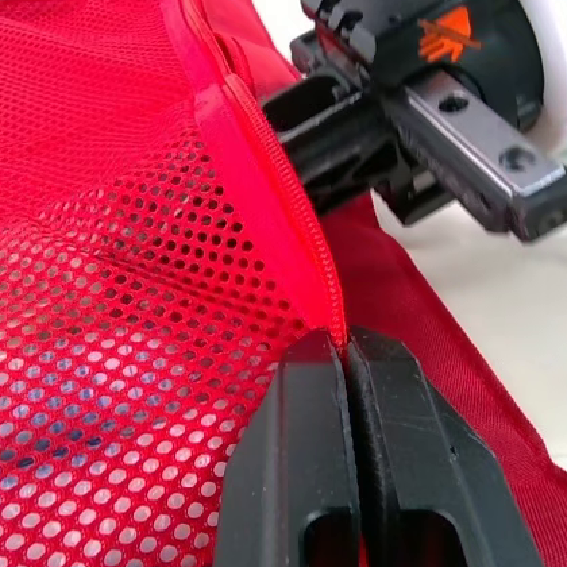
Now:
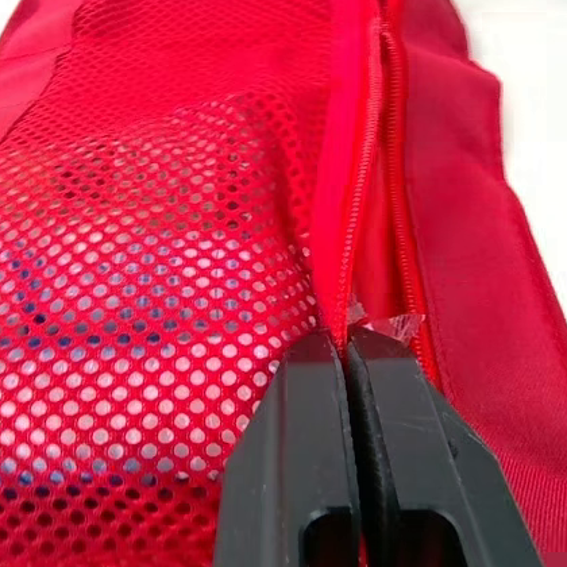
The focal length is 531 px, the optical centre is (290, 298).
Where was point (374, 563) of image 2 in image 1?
on the gripper
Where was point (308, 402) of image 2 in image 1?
on the gripper
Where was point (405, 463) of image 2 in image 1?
on the gripper
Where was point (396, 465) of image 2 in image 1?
on the gripper
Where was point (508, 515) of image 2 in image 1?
on the gripper
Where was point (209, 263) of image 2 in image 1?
moved
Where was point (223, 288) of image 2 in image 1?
moved
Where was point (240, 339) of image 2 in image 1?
moved
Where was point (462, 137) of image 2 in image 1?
hidden
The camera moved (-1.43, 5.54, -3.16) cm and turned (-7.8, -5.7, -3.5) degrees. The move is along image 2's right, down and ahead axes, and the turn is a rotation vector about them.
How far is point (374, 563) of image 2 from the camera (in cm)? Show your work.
Same point in image 1: it moves with the camera, so can't triangulate
Depth by eye ≈ 6.3 cm
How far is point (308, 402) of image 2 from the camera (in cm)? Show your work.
Same point in image 1: it moves with the camera, so can't triangulate
Depth by eye ≈ 6.8 cm
